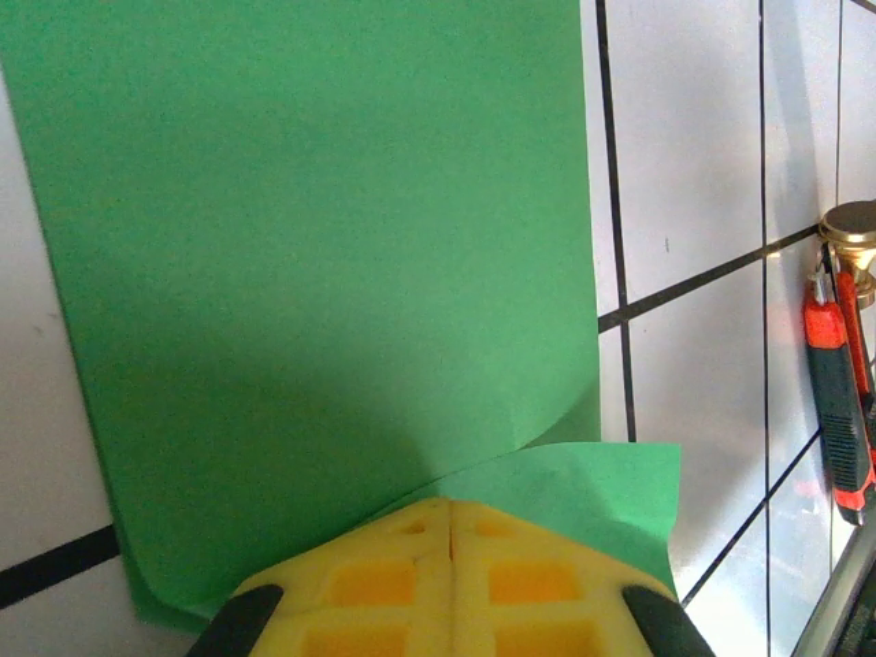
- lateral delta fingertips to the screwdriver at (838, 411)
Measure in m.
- Right: 0.184m
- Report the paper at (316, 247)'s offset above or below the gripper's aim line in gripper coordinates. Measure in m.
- Up: 0.049m
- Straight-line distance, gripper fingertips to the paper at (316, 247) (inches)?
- 2.1in
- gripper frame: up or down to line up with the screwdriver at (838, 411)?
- Down
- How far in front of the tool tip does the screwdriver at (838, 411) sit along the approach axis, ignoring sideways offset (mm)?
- 138mm
